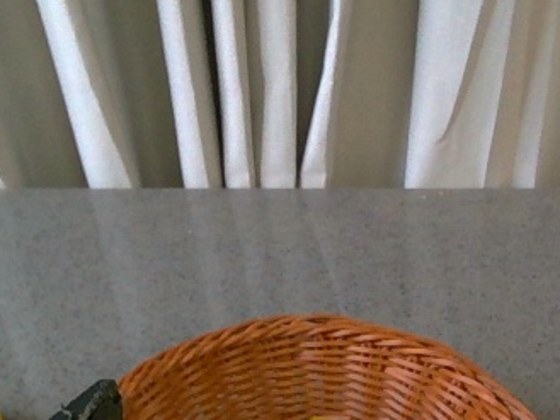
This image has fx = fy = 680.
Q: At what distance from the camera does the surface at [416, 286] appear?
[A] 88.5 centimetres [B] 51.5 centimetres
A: B
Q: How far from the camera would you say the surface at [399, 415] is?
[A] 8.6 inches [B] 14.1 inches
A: B
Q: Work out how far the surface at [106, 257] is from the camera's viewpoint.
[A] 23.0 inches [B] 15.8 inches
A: A
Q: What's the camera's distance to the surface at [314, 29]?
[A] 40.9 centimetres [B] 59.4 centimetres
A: B
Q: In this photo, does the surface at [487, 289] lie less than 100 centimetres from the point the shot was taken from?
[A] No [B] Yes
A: B
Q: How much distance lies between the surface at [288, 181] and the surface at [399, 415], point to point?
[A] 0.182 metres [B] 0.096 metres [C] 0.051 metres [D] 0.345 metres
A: D
